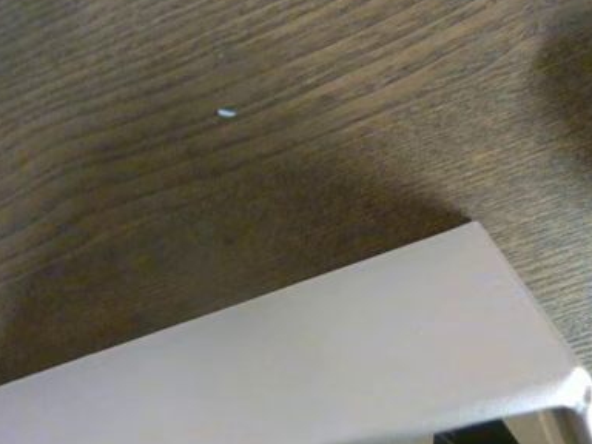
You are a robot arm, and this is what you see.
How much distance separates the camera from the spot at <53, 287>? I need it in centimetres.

About 18.3 cm.

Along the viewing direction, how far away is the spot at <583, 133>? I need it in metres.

Roughly 0.130 m from the viewpoint.

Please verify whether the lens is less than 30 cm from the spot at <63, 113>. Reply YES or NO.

YES

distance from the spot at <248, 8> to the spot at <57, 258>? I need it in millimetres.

About 105 mm apart.

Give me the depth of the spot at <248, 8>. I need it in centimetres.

Roughly 15.1 cm.

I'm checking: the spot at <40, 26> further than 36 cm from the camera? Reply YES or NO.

NO

